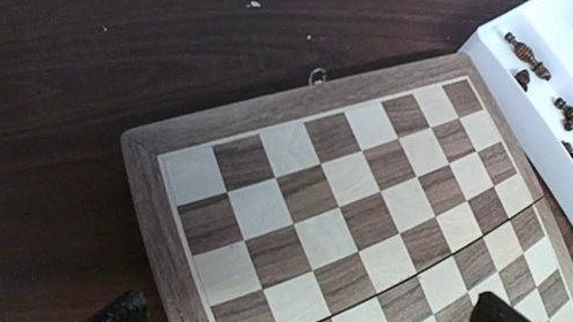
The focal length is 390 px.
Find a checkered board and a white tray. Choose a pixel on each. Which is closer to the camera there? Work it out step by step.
Checkered board: at (304, 216), depth ≈ 22.4 cm
White tray: at (560, 27), depth ≈ 41.2 cm
Depths: 22.4 < 41.2
Answer: checkered board
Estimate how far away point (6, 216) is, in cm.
19.5
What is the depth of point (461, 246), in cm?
23.8
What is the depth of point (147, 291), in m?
0.204
